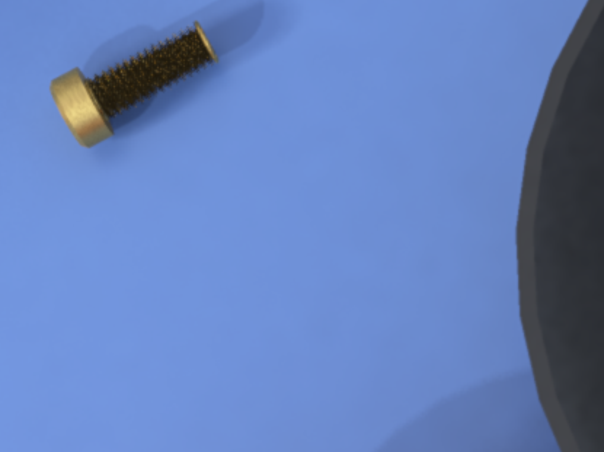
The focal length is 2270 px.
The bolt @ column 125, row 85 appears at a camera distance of 455 millimeters.
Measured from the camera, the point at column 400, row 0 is 461 millimeters away.
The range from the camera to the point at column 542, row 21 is 456 millimeters.
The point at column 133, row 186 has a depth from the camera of 461 millimeters.
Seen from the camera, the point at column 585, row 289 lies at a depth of 407 millimeters.
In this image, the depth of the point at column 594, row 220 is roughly 412 millimeters.
